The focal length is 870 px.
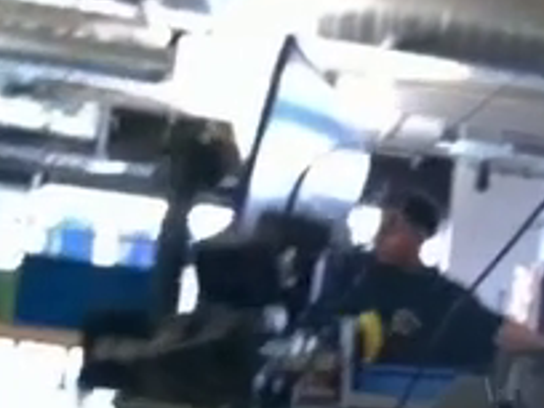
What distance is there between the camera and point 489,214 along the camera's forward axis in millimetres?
4254

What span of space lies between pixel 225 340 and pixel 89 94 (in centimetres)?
392.5

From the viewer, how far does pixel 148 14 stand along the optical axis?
382.3 centimetres

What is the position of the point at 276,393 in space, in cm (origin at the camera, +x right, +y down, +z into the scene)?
(0.4, 12.5, 57.0)

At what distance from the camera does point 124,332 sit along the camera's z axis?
1.979 feet

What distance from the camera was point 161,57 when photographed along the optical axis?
4.197m

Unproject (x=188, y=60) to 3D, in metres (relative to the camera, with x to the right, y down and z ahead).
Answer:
(-0.361, -0.652, 4.166)

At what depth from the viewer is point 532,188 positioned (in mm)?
4235

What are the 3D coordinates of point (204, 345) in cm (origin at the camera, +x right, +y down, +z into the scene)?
(-3.9, 8.6, 53.3)

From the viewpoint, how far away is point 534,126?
4172 mm

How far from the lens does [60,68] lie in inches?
167.12

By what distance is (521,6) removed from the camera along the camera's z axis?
370.9 centimetres

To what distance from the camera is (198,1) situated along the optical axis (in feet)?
12.500
